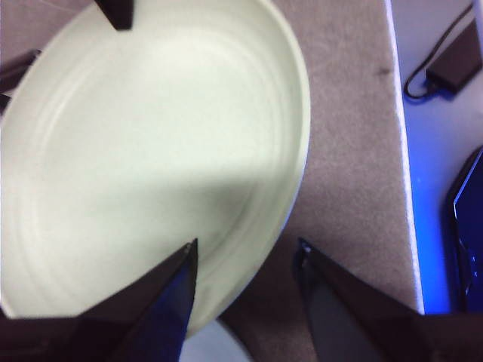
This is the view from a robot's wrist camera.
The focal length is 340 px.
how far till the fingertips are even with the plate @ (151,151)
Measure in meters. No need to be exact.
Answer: Roughly 0.09 meters.
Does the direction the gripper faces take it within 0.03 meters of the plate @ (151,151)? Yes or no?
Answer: No.
